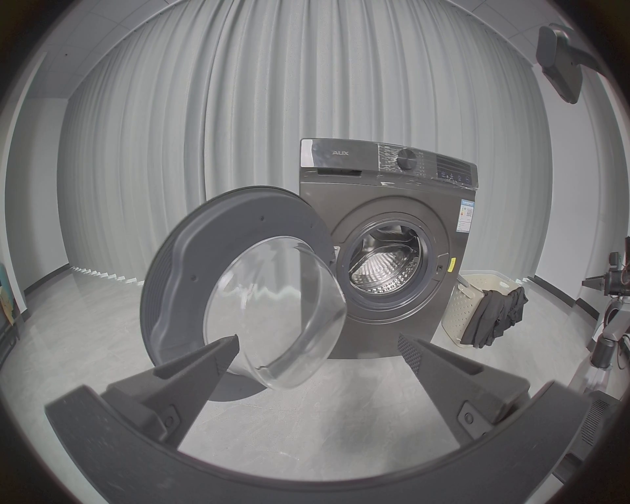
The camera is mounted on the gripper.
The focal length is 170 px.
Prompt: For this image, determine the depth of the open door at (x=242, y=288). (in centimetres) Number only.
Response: 23.8

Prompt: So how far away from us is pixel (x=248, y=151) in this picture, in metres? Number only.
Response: 0.888

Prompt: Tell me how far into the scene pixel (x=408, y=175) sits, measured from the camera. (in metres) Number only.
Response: 0.420

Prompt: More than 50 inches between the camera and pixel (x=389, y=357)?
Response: No.

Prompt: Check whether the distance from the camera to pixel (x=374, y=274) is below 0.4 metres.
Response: No.

